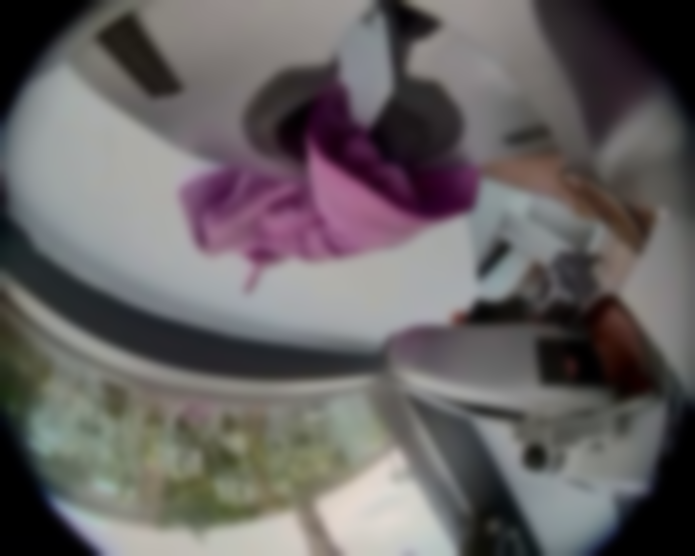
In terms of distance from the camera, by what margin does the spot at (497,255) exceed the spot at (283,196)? The depth of the spot at (497,255) exceeds that of the spot at (283,196) by 1057 millimetres.
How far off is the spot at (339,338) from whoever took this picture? From where the picture was taken, the spot at (339,338) is about 259 millimetres away.
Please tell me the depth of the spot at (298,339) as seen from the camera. The spot at (298,339) is at a depth of 218 millimetres.
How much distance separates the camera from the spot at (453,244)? Seen from the camera, the spot at (453,244) lies at a depth of 225 millimetres.
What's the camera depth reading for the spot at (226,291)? The depth of the spot at (226,291) is 132 millimetres.
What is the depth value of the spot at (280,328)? From the lens, the spot at (280,328) is about 191 millimetres away.
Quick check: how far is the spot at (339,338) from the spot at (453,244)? Between the spot at (339,338) and the spot at (453,244), the distance is 234 millimetres.
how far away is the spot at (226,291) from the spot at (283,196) A string stretched from the spot at (283,196) to the spot at (226,291) would measure 104 millimetres.
